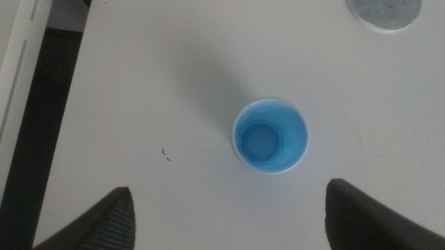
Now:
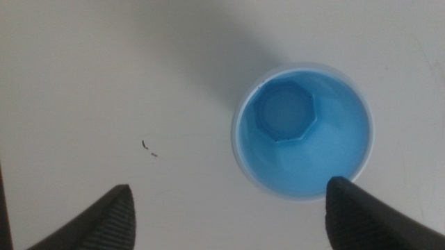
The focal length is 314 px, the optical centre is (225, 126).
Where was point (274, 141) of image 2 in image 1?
[252, 160]
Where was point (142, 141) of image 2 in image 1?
[162, 148]
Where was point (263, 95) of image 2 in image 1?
[248, 130]
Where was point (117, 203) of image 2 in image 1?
on the gripper
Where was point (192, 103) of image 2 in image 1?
[201, 129]
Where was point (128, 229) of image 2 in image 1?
on the gripper
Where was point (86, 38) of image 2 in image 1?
[143, 79]
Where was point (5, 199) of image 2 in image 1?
[48, 176]
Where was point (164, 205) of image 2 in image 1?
[166, 198]
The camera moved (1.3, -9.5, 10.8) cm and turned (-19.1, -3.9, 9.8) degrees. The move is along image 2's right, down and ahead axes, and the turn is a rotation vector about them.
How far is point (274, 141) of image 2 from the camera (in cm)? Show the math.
Same point in image 1: (252, 160)
Lens distortion: small
With the camera's turn undone = (252, 160) rotated by (19.1, 3.9, -9.8) degrees = (271, 47)
Disparity in y = 47 - 141 = -94 px
Pixels from centre = 47 - 126 = -79 px
Depth = (focal length * move down - pixels from centre * move ahead) / disparity = (314 * (-9.5) - (-79) * 10.8) / (-94) = (-2983 - (-853.2)) / (-94) = -2129.8 / (-94) = 22.7 cm
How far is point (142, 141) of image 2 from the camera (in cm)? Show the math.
Same point in image 1: (162, 148)
Lens distortion: small
With the camera's turn undone = (162, 148) rotated by (19.1, 3.9, -9.8) degrees = (178, 51)
Disparity in y = 51 - 141 = -90 px
Pixels from centre = 51 - 126 = -75 px
Depth = (focal length * move down - pixels from centre * move ahead) / disparity = (314 * (-9.5) - (-75) * 10.8) / (-90) = (-2983 - (-810)) / (-90) = -2173 / (-90) = 24.1 cm
